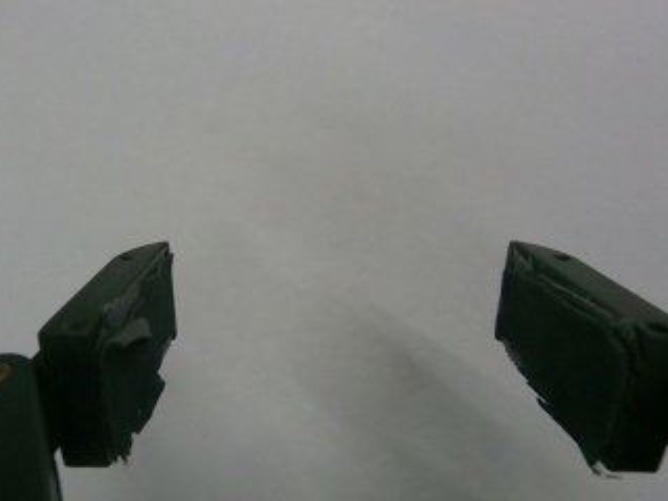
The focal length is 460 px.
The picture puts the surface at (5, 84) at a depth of 185mm.
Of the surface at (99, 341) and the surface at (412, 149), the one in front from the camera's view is the surface at (99, 341).
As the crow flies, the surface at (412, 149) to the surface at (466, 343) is 72mm.
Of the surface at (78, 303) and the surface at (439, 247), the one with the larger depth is the surface at (439, 247).
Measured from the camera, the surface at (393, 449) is 122mm away.
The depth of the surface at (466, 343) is 136mm.
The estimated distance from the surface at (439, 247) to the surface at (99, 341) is 111mm.
